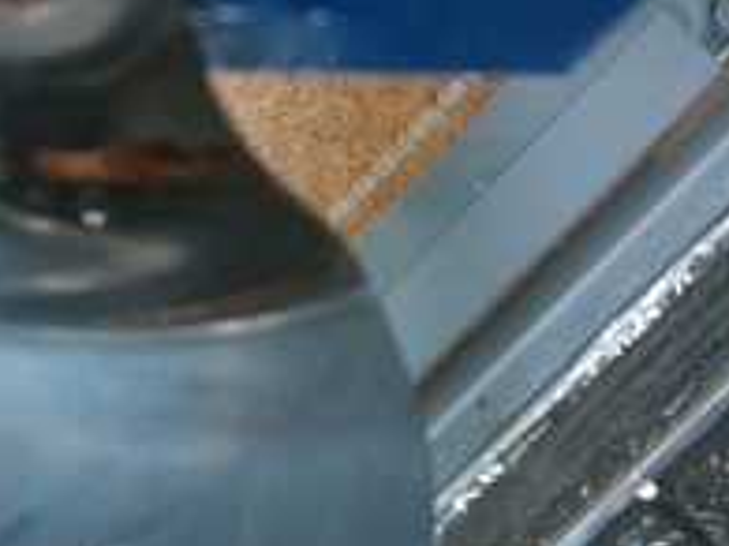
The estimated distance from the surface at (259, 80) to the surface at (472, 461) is 4.1 in.
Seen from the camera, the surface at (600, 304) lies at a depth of 6.8 in.
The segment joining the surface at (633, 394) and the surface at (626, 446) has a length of 0.6 in.
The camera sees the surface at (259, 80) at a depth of 9.5 in.
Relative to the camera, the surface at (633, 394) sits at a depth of 7.1 in.
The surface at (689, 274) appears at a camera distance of 6.7 in.
